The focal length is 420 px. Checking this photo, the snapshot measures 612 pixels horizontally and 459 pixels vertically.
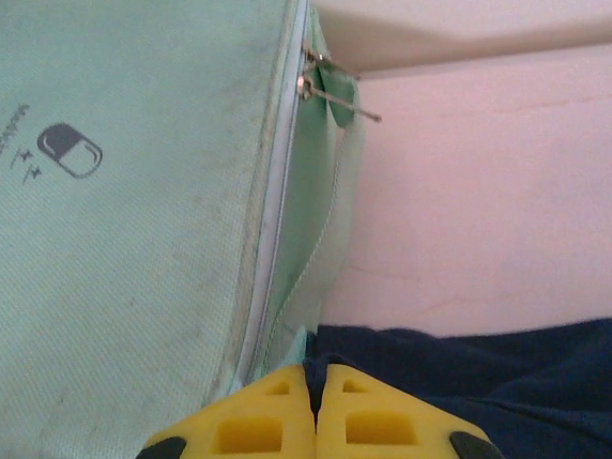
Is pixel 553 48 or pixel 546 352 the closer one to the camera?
pixel 546 352

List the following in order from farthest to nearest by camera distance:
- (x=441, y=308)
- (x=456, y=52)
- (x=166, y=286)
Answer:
(x=456, y=52) → (x=441, y=308) → (x=166, y=286)

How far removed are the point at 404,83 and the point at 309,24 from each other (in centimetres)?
9.2

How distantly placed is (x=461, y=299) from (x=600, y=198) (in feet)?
0.27

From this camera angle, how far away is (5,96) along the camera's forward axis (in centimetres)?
20.8

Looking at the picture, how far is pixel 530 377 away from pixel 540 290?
42 millimetres

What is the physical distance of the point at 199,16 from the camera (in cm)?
18.9

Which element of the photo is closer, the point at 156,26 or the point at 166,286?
the point at 166,286

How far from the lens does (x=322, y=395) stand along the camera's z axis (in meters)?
0.08

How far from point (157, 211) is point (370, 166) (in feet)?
0.41

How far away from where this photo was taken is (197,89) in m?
0.17

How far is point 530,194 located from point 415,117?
0.08 metres

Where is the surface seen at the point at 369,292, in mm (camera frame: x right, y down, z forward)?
(31, 31, 207)

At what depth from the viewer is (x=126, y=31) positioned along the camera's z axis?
0.660 ft

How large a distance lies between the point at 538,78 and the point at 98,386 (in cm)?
25.5

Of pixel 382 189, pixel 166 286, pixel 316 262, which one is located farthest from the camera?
pixel 382 189

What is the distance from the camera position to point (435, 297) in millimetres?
197

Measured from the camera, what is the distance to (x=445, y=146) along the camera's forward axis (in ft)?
0.75

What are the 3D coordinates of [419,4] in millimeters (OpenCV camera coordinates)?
(65, -129, 240)

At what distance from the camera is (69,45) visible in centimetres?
21.0

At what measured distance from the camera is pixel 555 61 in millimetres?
232

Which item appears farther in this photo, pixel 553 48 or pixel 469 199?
pixel 553 48

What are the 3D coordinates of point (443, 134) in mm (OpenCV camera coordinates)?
(76, -53, 232)
